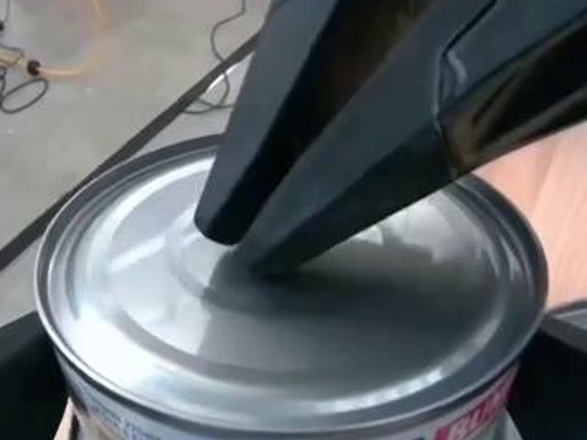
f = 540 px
> Depth of point (x=421, y=233) from the viewer? Use mm. A rough figure will do.
97 mm.
> Could you check if point (x=477, y=99) is closer to the camera than 160 mm?
Yes.
> I need to know which is nearer the camera, point (x=258, y=5) or point (x=295, y=327).
Point (x=295, y=327).
> How far would I have to move to get from point (x=477, y=99) to point (x=459, y=43) in a straight line? Use mm. A rough figure will do.
7 mm.
> nearer the camera? point (x=454, y=256) or point (x=459, y=43)
Point (x=459, y=43).
> Give me the depth of point (x=386, y=325). Use mm. A rough figure will do.
81 mm.
> how far is it point (x=421, y=233) to point (x=454, y=256)
Use mm. A rough figure will do.
7 mm.
